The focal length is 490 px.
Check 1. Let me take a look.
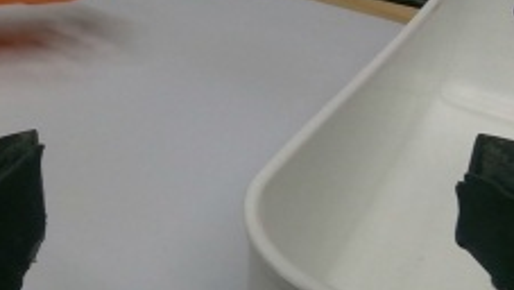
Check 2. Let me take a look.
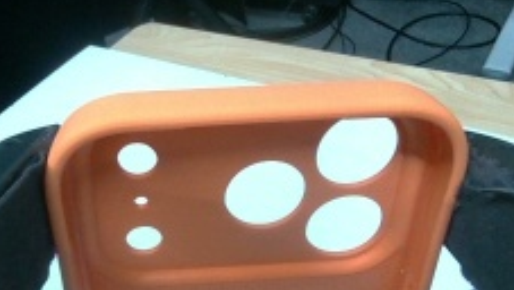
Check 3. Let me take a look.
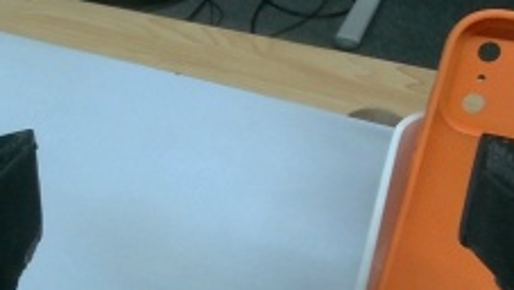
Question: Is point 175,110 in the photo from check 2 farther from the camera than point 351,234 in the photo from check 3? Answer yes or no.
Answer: No.

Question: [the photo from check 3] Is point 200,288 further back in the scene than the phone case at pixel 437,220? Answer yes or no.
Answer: Yes.

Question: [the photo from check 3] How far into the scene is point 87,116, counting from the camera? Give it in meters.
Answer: 0.344

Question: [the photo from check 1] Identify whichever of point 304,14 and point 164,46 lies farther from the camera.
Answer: point 304,14

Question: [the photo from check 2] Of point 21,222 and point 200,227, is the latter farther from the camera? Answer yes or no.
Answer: Yes.

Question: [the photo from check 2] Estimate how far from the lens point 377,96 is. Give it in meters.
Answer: 0.083

